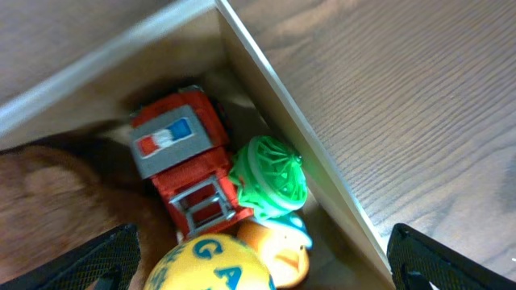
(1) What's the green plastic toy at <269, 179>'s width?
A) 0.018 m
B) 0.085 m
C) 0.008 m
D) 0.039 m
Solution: D
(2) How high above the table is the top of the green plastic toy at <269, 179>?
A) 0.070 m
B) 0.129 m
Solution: A
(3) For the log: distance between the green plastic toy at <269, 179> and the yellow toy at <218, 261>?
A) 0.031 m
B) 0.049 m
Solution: B
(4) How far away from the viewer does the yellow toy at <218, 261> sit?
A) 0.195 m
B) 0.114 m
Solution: B
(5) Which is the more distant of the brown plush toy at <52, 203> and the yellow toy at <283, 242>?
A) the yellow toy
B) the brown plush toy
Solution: A
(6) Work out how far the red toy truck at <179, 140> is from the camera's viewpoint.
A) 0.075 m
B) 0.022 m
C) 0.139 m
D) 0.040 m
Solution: C
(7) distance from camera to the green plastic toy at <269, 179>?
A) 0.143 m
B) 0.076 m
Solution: A
